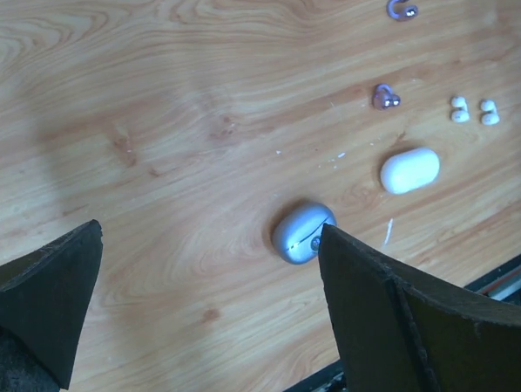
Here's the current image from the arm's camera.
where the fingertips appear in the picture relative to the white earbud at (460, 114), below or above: below
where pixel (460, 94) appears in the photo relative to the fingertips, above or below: above
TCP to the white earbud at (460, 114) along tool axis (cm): 23.3
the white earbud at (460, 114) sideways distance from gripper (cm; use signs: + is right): 26.8
